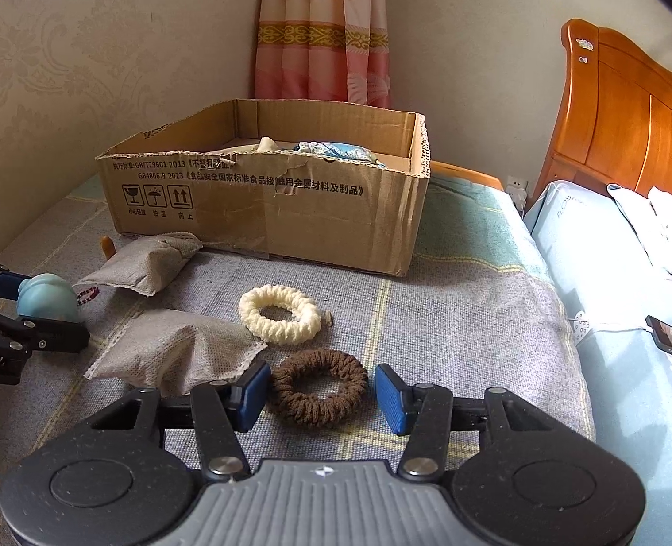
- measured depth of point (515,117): 974 mm.
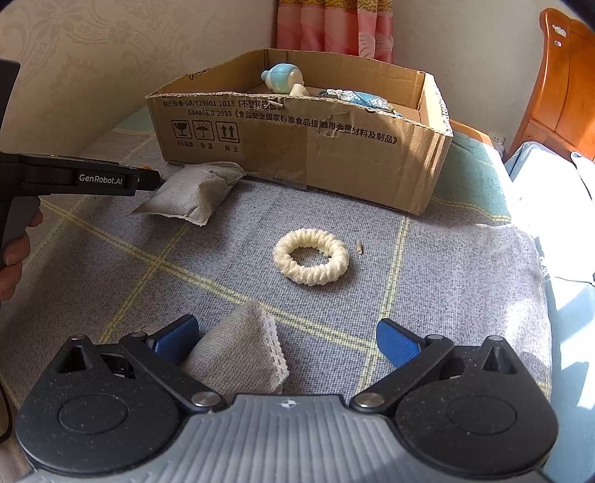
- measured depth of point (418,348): 92 mm.
